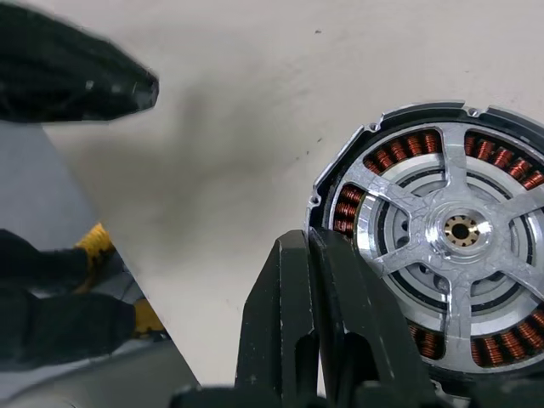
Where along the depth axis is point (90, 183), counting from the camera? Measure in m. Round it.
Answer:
about 0.18 m
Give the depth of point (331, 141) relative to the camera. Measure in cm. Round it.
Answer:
about 16 cm
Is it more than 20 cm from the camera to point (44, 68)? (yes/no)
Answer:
no
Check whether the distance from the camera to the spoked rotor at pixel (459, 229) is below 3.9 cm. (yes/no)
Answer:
no
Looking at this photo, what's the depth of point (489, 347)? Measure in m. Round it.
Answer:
about 0.08 m
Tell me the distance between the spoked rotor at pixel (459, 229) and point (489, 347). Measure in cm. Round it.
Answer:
about 3 cm
